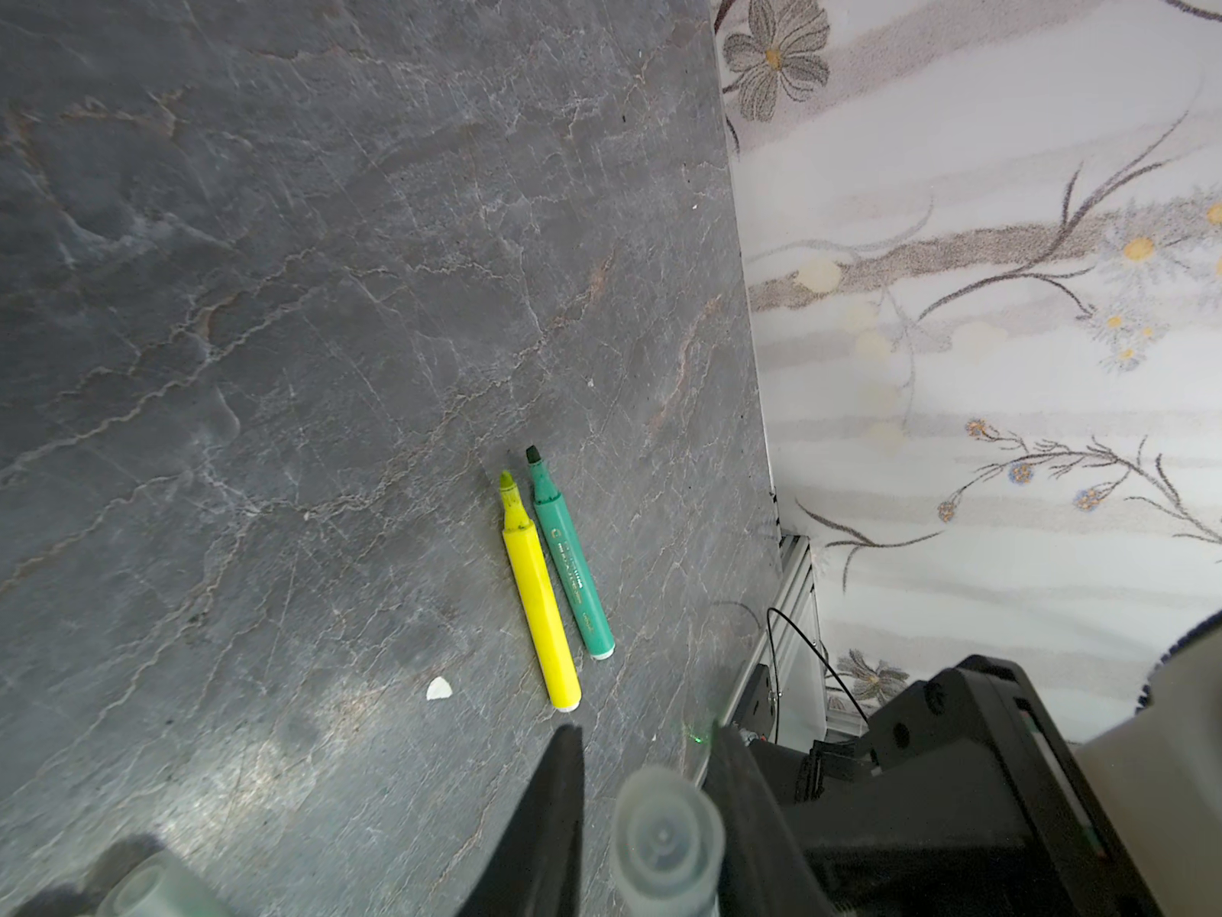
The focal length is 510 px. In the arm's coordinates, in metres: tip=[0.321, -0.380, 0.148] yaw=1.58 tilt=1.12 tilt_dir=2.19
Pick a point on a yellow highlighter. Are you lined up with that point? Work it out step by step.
Yellow highlighter: pixel (519, 533)
Going straight down, the gripper lands at: (277, 646)
Gap right in the picture ≈ 0.090 m
Gap up in the picture ≈ 0.028 m
Picture right, in the arm's axes = (cos(yaw), sin(yaw)) = (cos(1.58), sin(1.58)) = (-0.009, 1.000)
Picture up, in the arm's axes = (-sin(yaw), cos(yaw)) = (-1.000, -0.009)
Move = gap right · picture right + gap up · picture up = 0.090 · (-0.009, 1.000) + 0.028 · (-1.000, -0.009) = (-0.029, 0.090) m
Target = tip + move = (0.321, -0.380) + (-0.029, 0.090) = (0.292, -0.290) m
Distance to move = √((-0.029)² + 0.090²) = 0.095 m
Lined up (within 0.02 m)? 0.095 ≥ 0.02, so no
